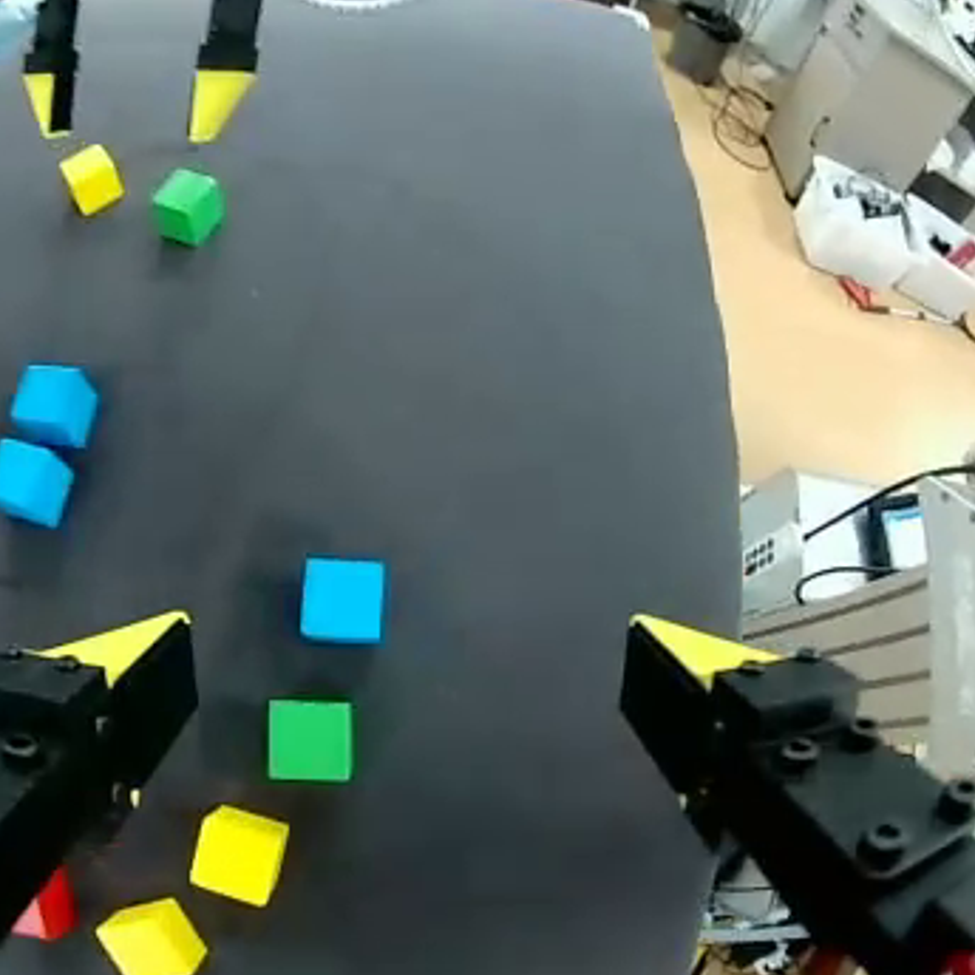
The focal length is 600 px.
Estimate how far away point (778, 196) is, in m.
1.59
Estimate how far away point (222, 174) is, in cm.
36.3
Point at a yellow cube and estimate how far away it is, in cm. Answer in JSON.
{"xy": [239, 860], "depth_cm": 16.7}
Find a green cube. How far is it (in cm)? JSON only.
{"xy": [307, 732], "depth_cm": 19.4}
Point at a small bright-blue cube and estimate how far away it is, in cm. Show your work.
Pixel: (344, 590)
Endpoints: (304, 600), (384, 600)
Size in the image = 384 - 304 = 80 px
True size ≈ 3.0 cm
Depth = focal length × true size / size in the image = 600 × 3.0 / 80 = 22.5 cm
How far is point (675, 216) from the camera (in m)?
0.37
